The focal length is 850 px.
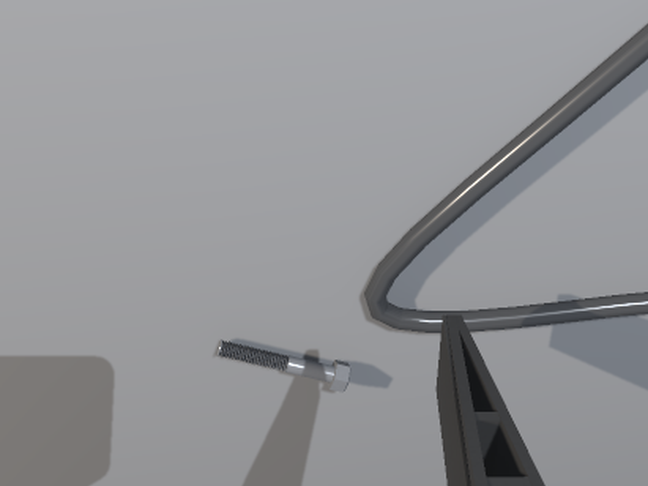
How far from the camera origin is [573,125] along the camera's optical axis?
0.201 meters

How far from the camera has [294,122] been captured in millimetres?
202

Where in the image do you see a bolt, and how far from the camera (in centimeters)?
[290,365], 24.2 centimeters

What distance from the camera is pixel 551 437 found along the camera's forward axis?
268 millimetres

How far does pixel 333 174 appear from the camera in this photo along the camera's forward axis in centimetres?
21.0

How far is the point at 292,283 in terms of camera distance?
9.11 inches

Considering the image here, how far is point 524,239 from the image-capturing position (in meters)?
0.221

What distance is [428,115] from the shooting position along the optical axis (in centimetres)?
20.0

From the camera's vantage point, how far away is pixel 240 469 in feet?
0.915

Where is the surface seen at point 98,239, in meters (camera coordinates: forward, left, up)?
(0.224, 0.058, 0.001)
